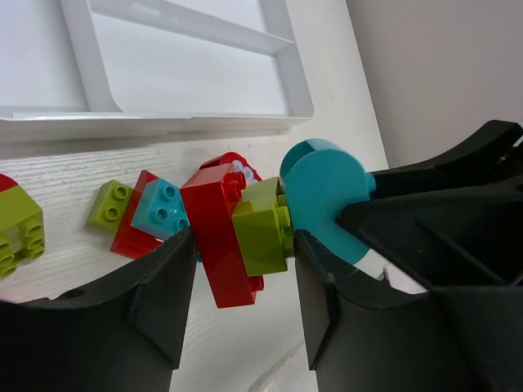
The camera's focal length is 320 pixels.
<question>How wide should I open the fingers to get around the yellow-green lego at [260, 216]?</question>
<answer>About 2.4 centimetres.</answer>
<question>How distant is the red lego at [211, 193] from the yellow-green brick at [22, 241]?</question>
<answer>About 11.5 centimetres.</answer>
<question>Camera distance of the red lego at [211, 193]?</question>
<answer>About 13.5 centimetres.</answer>
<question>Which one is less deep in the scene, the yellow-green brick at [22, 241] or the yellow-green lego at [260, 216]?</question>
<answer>The yellow-green lego.</answer>
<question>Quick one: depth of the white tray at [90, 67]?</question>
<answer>About 21.7 centimetres.</answer>
